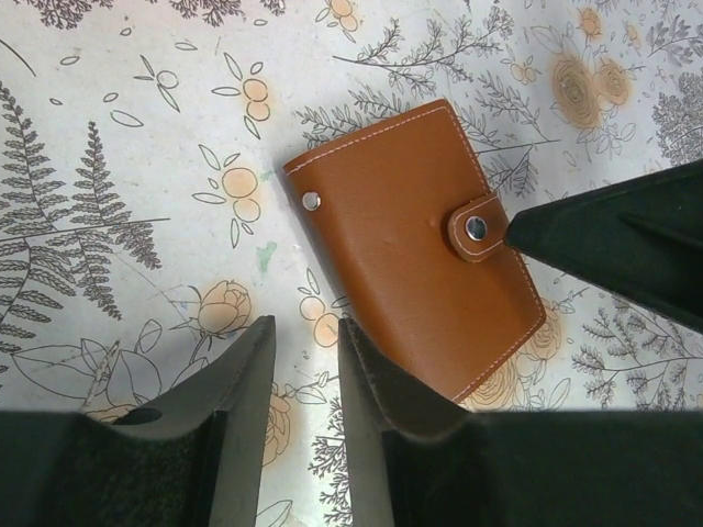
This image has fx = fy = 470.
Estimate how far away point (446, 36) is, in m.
0.223
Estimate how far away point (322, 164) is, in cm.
15.9
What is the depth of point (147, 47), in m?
0.156
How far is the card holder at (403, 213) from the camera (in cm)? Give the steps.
Actual size ≈ 10.2 cm
Edges: (362, 129), (486, 377)
Size in pixels = √((486 - 362)² + (377 - 129)²) = 277 px
Depth = focal length · actual size / size in pixels = 470 · 10.2 / 277 = 17.3 cm
